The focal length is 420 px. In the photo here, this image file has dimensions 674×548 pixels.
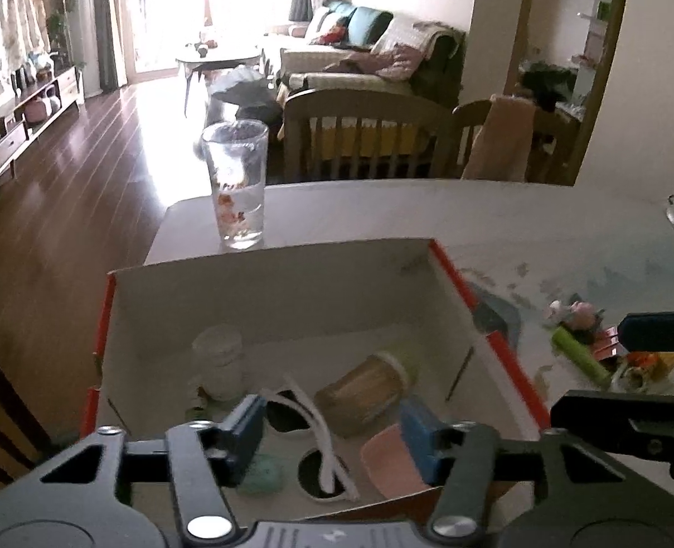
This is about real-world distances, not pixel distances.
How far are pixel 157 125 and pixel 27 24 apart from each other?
65.82 inches

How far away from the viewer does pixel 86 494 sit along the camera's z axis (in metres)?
0.060

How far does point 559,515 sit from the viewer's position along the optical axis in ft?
0.176

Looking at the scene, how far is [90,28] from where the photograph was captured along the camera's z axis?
3.315 metres

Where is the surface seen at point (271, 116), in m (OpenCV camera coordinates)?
(-0.383, -0.940, 2.346)

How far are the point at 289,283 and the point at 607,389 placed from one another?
355mm

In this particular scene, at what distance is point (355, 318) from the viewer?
1.325 feet

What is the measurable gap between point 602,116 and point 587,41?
2.259 metres

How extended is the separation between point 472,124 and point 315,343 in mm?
969

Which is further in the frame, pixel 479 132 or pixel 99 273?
pixel 99 273

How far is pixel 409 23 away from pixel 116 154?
211.8cm

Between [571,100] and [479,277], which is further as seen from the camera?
[571,100]

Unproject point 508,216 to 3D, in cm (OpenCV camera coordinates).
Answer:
(27.7, -9.7, 63.3)

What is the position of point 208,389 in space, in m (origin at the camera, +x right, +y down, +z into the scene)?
(-0.104, 0.091, 0.315)

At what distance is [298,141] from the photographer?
1.061 m

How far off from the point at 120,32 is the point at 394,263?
4915 mm

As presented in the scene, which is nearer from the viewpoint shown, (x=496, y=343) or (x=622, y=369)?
(x=496, y=343)

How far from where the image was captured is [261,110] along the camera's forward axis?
239.8 centimetres

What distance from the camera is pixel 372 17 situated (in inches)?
105.88

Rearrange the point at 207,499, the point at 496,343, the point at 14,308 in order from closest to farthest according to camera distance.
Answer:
1. the point at 207,499
2. the point at 496,343
3. the point at 14,308

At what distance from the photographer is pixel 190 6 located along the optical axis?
376.9 centimetres

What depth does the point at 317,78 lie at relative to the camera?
1814 mm

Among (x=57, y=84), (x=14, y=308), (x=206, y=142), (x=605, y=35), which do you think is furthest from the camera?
(x=57, y=84)
